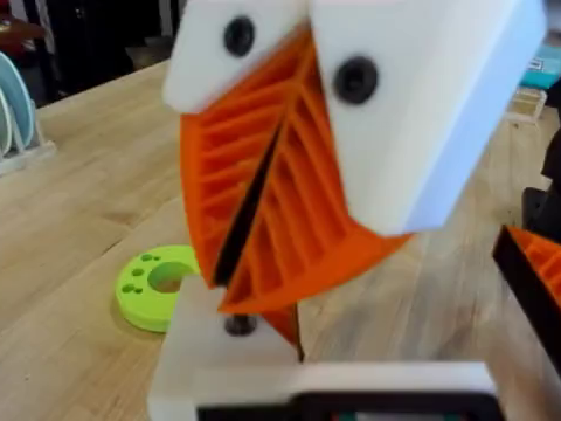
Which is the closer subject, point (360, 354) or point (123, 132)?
point (360, 354)

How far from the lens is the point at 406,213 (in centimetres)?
9.9

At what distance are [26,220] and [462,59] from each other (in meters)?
0.473

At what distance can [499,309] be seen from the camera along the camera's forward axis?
385mm

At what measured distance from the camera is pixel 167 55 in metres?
2.429

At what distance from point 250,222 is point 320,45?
60 millimetres

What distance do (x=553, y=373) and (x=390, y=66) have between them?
347 mm

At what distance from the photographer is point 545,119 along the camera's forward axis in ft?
2.565

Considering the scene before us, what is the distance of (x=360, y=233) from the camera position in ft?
0.361

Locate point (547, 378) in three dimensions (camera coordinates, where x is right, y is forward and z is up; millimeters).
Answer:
(212, 328, -133)

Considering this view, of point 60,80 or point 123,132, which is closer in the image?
point 123,132

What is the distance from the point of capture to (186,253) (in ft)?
1.290

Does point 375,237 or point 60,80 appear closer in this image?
point 375,237

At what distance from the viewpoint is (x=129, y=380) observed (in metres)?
0.310

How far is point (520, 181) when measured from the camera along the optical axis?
0.586 meters

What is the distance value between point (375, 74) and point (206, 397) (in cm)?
7.9

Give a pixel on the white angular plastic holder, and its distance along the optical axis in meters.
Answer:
(220, 350), 0.102 meters

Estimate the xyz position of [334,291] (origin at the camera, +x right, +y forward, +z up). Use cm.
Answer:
(5.1, 39.2, -7.5)
